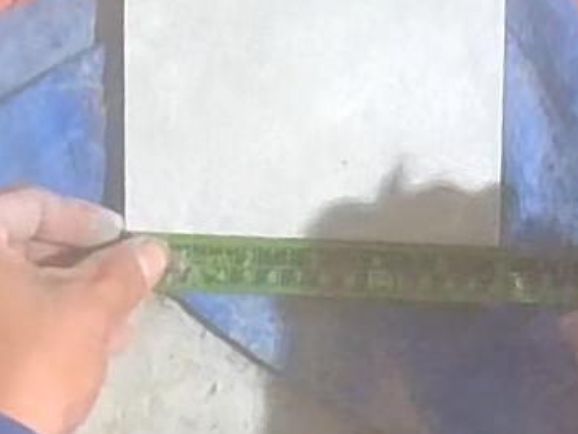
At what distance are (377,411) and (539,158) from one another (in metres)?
0.123

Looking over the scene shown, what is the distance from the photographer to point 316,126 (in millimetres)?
378

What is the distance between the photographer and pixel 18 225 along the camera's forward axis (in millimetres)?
339

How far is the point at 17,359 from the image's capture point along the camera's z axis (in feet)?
0.966

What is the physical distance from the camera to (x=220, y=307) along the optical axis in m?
0.390

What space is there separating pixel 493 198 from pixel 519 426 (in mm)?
92

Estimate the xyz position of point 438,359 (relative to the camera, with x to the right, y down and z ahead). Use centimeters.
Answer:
(6.0, 5.8, 39.6)

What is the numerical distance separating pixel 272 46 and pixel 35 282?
0.423 ft

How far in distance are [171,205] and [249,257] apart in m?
0.037

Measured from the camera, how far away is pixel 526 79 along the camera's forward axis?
0.389 m

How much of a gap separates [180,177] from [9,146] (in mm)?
66

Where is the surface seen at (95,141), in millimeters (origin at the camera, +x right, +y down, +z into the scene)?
(-76, -30, 382)

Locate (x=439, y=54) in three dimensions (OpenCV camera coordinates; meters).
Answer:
(0.059, -0.063, 0.377)

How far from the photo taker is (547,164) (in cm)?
39.5

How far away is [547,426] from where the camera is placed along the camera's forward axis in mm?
390

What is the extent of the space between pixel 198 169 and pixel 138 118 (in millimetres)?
30

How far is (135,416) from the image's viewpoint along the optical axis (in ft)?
1.316

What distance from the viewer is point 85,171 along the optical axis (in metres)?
0.381
